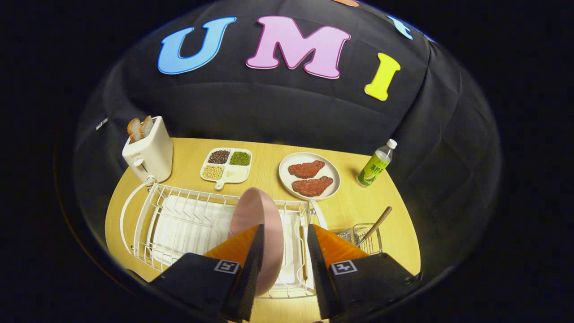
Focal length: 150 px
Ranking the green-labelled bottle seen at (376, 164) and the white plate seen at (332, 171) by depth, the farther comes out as the white plate.
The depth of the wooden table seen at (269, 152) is 0.522 m.
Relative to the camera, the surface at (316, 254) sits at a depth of 0.087 m.
